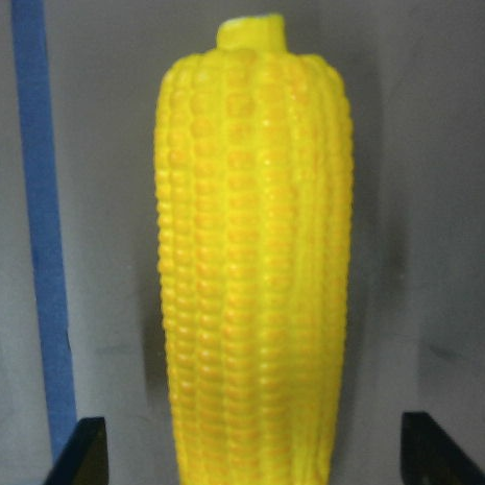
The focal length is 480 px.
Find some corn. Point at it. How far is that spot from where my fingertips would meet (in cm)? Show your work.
Where the fingertips would meet: at (251, 428), depth ~ 16.0 cm
Corn: at (252, 130), depth ~ 10.9 cm
Ahead = object depth - fingertip depth = 10.9 - 16.0 = -5.1 cm
Right of the fingertips ~ -0.3 cm
Down from the fingertips ~ -8.6 cm
Distance = sqrt(ahead**2 + right**2 + down**2) = sqrt((-5.1)**2 + (-0.3)**2 + (-8.6)**2) = 10.0 cm
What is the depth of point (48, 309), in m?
0.159
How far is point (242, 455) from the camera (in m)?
0.121
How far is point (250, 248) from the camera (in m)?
0.112
